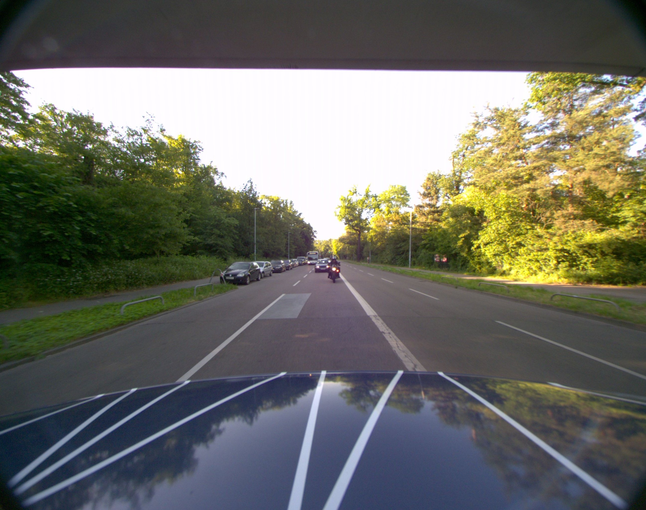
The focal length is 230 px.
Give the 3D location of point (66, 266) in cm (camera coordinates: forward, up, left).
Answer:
(846, -32, 963)

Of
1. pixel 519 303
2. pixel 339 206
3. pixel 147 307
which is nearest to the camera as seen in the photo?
pixel 147 307

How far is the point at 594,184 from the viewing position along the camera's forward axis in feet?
40.0

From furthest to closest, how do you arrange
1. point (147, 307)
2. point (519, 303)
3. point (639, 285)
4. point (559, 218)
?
point (559, 218), point (639, 285), point (519, 303), point (147, 307)

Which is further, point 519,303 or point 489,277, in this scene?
point 489,277

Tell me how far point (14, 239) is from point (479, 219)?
2563cm

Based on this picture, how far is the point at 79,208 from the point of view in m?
8.49

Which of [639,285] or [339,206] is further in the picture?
[339,206]

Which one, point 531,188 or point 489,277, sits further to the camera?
point 489,277

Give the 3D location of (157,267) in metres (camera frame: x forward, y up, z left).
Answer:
(14.67, -0.64, 10.80)

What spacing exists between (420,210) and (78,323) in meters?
35.2

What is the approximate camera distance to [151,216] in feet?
34.6

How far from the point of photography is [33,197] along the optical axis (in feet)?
24.2

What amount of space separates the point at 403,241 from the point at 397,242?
1280 mm

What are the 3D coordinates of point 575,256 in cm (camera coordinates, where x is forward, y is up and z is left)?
(1263, 7, -1398)

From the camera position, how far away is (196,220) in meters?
26.6

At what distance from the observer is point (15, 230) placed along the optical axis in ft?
25.8

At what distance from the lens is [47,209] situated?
7486 mm

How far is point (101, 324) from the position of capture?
5.92m

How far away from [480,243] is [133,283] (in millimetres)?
22036

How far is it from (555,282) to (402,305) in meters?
11.6

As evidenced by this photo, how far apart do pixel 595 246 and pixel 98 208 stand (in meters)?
23.1

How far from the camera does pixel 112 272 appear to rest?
32.6ft
